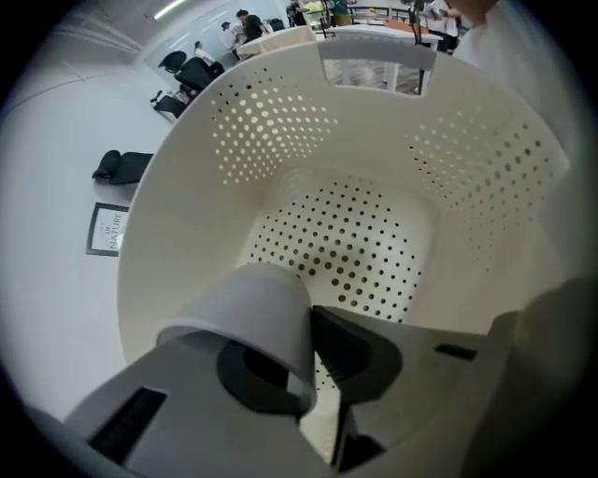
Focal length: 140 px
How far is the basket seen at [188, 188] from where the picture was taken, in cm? about 9.8 cm
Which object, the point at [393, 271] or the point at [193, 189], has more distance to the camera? the point at [393, 271]
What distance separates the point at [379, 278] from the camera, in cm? about 13.2 cm
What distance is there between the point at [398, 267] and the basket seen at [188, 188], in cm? about 21.2 cm
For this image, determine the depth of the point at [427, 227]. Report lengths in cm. about 12.6 cm
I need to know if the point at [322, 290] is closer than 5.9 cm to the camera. nope
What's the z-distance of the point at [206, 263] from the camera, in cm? about 13.6 cm
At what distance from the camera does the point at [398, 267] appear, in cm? about 12.9 cm
